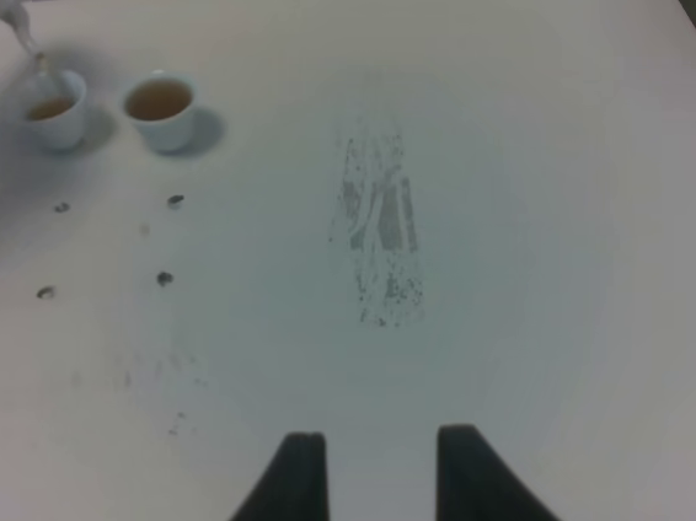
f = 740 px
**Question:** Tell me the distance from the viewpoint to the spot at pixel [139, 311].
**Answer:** Estimated at 0.442 m.

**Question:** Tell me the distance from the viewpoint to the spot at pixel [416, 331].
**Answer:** Estimated at 0.423 m.

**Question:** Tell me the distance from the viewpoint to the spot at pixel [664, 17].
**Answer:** Estimated at 0.612 m.

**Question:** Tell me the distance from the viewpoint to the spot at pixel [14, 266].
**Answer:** Estimated at 0.472 m.

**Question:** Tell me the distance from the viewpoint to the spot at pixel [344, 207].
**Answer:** Estimated at 0.490 m.

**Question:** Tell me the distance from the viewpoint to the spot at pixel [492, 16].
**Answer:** Estimated at 0.626 m.

